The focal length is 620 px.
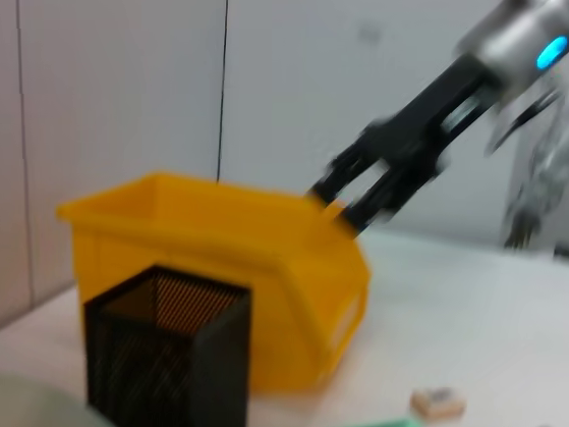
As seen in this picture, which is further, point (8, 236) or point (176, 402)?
point (8, 236)

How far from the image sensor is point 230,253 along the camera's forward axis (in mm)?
414

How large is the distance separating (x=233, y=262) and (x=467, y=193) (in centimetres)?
49.9

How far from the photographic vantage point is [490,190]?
2.694 ft

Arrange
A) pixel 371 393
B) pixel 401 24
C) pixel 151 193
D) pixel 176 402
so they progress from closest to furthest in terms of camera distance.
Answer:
1. pixel 176 402
2. pixel 371 393
3. pixel 151 193
4. pixel 401 24

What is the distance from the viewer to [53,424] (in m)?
0.333

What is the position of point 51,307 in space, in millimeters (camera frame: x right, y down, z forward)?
(-210, 84, 556)

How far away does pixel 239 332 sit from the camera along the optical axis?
361 mm

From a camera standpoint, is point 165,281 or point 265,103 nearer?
point 165,281

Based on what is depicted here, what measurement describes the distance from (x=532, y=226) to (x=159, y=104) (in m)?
1.602

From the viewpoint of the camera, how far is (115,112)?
0.623 m

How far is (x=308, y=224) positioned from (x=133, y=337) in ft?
0.780

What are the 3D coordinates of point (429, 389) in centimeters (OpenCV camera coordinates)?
(10.9, 13.3, 47.7)

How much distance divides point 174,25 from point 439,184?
39.6 cm

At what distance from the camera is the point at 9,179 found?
1.631 feet

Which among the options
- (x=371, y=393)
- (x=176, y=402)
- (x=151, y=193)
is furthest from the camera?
(x=151, y=193)

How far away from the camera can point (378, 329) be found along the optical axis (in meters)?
0.563

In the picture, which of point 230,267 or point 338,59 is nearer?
point 230,267

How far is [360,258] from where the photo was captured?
530 millimetres

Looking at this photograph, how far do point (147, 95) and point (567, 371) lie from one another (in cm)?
48.5

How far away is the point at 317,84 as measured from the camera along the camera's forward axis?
2.732 feet

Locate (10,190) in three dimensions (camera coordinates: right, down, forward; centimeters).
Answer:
(-22.2, -1.9, 49.9)

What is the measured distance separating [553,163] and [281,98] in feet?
4.152
